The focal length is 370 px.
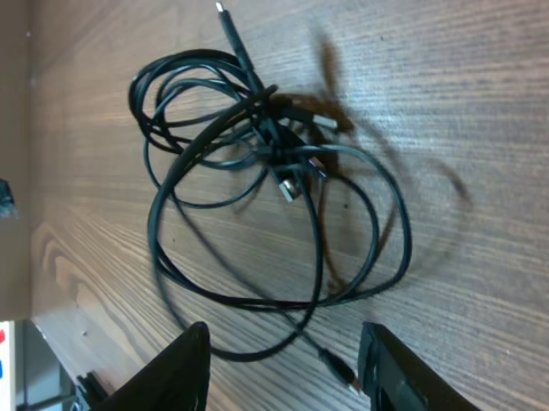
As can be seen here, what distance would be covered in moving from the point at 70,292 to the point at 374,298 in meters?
0.566

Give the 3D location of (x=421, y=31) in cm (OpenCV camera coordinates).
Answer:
(6.9, -8.2, 16.9)

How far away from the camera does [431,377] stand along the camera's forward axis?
0.211 ft

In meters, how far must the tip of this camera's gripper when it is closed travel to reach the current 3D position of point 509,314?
0.105

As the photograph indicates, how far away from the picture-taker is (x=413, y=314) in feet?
0.578

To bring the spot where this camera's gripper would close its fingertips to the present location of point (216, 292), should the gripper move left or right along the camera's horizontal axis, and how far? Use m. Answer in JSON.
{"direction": "left", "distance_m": 0.050}

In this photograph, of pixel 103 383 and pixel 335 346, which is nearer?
pixel 335 346

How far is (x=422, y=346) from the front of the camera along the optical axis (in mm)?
173

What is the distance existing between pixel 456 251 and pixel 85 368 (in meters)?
0.585

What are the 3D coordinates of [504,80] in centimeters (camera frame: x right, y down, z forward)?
(9.3, -5.0, 14.4)

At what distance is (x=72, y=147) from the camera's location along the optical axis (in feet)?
1.883

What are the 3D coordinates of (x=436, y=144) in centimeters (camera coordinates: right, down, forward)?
(7.4, -2.8, 16.6)

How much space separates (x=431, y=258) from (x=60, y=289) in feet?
2.173

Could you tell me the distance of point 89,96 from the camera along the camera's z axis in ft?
1.675

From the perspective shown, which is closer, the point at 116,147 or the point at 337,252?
the point at 337,252

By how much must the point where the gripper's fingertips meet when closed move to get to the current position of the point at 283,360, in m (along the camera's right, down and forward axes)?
(0.002, 0.068, 0.150)

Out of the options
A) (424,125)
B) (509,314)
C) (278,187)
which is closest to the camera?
(509,314)

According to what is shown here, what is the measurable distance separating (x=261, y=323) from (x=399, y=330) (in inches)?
4.23

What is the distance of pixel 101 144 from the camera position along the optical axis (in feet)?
1.582

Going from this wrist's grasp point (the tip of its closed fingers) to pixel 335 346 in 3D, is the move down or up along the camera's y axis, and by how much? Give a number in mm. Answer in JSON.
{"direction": "down", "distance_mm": 47}

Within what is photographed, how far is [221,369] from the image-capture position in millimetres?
299

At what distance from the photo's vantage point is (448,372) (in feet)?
0.540

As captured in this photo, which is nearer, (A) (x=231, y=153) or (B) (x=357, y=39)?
(B) (x=357, y=39)

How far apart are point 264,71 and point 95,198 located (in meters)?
0.352

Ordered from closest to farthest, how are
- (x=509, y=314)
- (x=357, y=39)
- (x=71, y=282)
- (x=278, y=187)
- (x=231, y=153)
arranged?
1. (x=509, y=314)
2. (x=357, y=39)
3. (x=278, y=187)
4. (x=231, y=153)
5. (x=71, y=282)

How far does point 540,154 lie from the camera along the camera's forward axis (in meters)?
0.136

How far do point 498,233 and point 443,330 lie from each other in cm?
5.1
